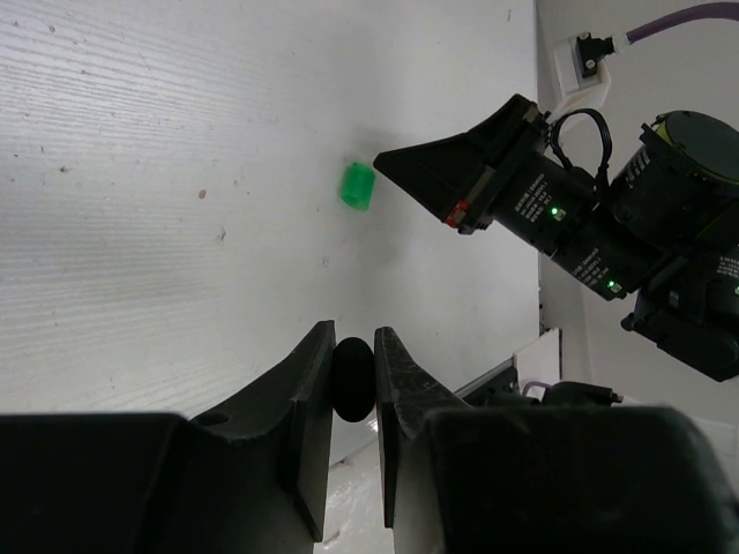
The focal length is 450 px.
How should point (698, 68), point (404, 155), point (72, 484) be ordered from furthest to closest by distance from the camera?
point (698, 68)
point (404, 155)
point (72, 484)

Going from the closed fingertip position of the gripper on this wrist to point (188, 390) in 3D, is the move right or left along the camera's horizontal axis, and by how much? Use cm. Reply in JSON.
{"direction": "left", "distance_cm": 10.0}

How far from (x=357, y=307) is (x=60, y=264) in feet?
0.698

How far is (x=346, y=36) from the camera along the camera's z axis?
35.2cm

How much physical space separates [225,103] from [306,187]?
7.8 cm

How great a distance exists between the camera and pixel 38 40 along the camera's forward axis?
0.198 meters

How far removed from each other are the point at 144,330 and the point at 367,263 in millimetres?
189

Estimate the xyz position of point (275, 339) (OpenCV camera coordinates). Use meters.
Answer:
(-0.066, 0.038, 0.306)

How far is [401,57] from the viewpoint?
410 millimetres

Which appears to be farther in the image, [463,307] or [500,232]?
[500,232]

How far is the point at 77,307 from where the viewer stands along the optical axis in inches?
8.38

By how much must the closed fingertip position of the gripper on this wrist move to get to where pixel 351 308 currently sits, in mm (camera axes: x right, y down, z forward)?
(-11, 4, 217)

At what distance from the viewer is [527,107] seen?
298 millimetres

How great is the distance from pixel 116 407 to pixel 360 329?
0.193m

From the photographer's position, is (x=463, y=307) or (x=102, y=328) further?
(x=463, y=307)

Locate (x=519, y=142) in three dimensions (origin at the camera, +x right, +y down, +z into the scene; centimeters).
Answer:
(9.6, -9.3, 29.7)

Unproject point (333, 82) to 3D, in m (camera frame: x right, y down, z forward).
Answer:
(-0.030, -0.153, 0.342)

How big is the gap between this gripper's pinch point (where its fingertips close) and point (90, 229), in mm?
153

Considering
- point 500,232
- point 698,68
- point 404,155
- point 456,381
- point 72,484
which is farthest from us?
point 698,68

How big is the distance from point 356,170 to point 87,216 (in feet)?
0.632

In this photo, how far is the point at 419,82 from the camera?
1.426 feet

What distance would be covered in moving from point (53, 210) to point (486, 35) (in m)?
0.519

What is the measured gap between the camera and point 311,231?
12.96 inches

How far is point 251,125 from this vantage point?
0.939 ft

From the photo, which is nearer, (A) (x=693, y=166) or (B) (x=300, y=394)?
(B) (x=300, y=394)

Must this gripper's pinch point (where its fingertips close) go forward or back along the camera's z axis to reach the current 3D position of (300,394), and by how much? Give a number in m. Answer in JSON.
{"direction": "back", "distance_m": 0.062}

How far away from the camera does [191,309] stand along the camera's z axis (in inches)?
10.15
